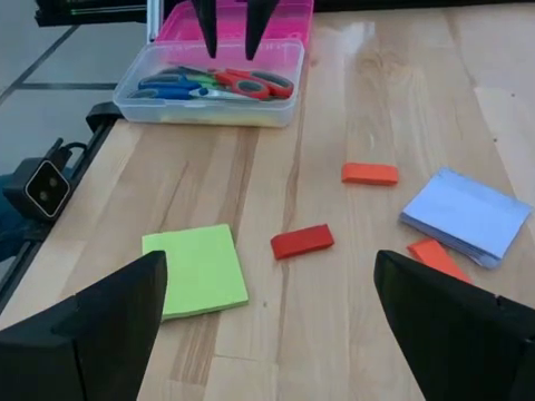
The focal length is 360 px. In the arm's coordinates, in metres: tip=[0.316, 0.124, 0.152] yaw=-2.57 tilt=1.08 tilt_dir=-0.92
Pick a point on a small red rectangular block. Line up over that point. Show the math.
Small red rectangular block: pixel (309, 240)
Going straight down, the gripper lands at: (289, 398)
Gap right in the picture ≈ 0.027 m
Gap up in the picture ≈ 0.117 m
Picture right, in the arm's axes = (cos(yaw), sin(yaw)) = (cos(-2.57), sin(-2.57)) = (-0.841, -0.541)
Picture up, in the arm's axes = (-sin(yaw), cos(yaw)) = (0.541, -0.841)
Move = gap right · picture right + gap up · picture up = 0.027 · (-0.841, -0.541) + 0.117 · (0.541, -0.841) = (0.041, -0.113) m
Target = tip + move = (0.316, 0.124) + (0.041, -0.113) = (0.357, 0.011) m
Length of the move = √(0.041² + (-0.113)²) = 0.120 m
Lined up already (within 0.02 m)? 0.120 ≥ 0.02, so no
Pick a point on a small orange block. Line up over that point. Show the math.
Small orange block: pixel (376, 174)
Going straight down, the gripper lands at: (289, 398)
Gap right in the picture ≈ 0.097 m
Gap up in the picture ≈ 0.184 m
Picture right, in the arm's axes = (cos(yaw), sin(yaw)) = (cos(-2.57), sin(-2.57)) = (-0.841, -0.541)
Picture up, in the arm's axes = (-sin(yaw), cos(yaw)) = (0.541, -0.841)
Move = gap right · picture right + gap up · picture up = 0.097 · (-0.841, -0.541) + 0.184 · (0.541, -0.841) = (0.018, -0.207) m
Target = tip + move = (0.316, 0.124) + (0.018, -0.207) = (0.334, -0.083) m
Length of the move = √(0.018² + (-0.207)²) = 0.208 m
Lined up already (within 0.02 m)? 0.208 ≥ 0.02, so no
